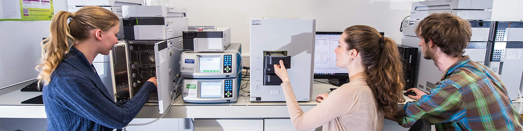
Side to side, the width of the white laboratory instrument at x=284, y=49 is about 0.35 metres.
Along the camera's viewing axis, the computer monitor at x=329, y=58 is 2.30 metres out.
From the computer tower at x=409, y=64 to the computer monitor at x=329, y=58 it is 0.53 metres.
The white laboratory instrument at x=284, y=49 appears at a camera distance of 1.82 metres.
